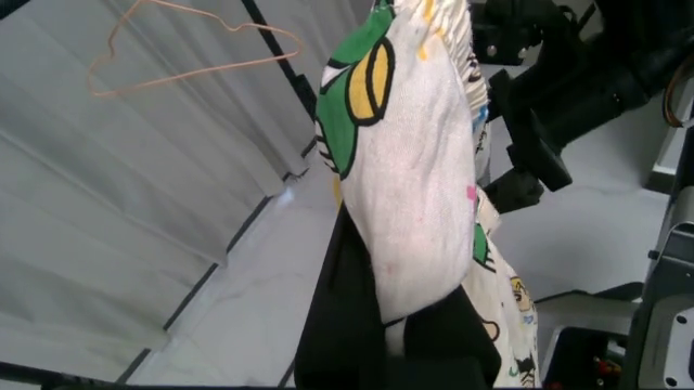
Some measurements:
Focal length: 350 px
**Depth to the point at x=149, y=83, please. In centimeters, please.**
Close to 114.5 centimeters.

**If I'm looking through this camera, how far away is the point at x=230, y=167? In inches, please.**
I'd say 58.3 inches.

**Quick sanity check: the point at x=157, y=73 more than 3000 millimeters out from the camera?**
no

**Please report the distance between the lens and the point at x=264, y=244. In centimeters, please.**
About 151.7 centimeters from the camera.

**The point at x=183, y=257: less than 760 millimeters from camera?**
no

